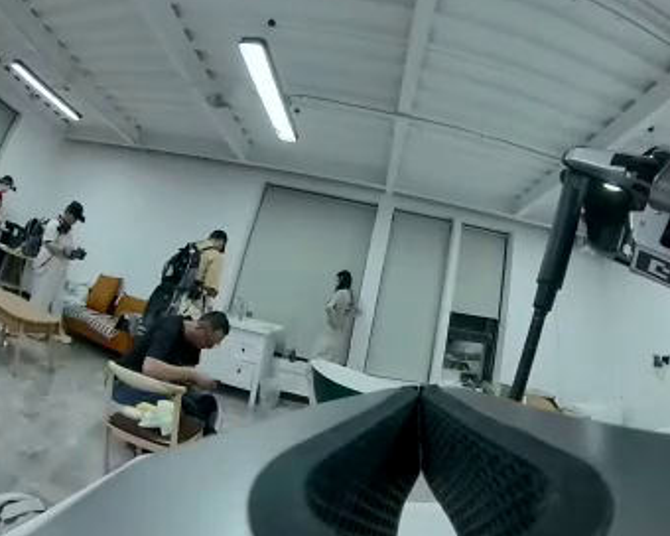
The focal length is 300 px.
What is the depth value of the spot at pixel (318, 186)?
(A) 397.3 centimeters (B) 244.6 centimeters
A
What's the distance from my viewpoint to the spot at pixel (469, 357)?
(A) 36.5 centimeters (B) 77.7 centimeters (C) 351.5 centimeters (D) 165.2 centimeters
C
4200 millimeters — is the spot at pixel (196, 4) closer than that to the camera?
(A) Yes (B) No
A
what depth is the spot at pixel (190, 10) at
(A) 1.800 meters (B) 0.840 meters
A
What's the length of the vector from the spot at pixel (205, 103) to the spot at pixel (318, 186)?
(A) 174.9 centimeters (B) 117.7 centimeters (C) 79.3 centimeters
A
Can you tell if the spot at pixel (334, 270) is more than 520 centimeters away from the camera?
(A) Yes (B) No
B
